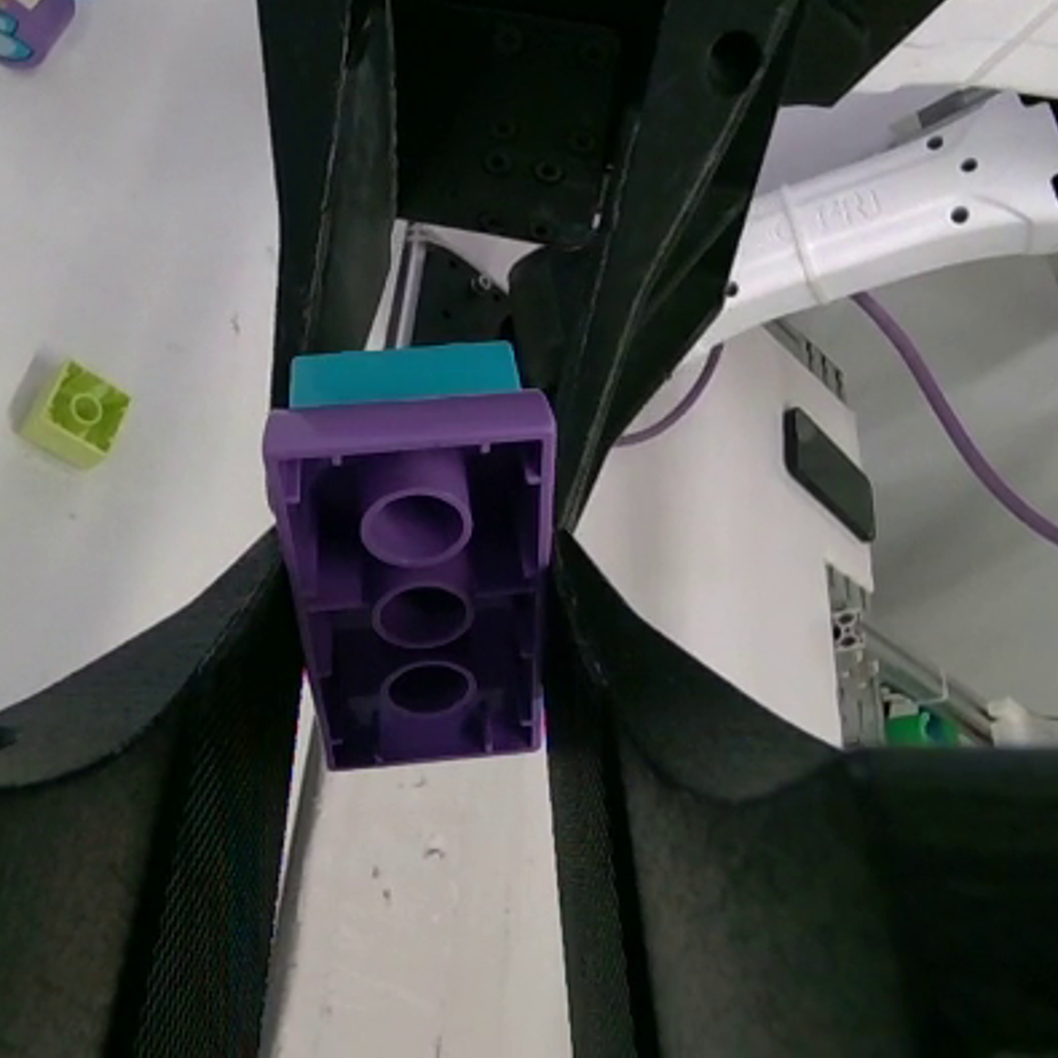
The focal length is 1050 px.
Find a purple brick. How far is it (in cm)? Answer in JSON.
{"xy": [413, 507], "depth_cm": 12.3}
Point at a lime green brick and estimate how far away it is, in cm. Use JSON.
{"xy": [76, 421], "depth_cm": 41.8}
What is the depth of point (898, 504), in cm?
138.9
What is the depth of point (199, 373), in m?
0.497
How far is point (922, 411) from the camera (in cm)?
119.1
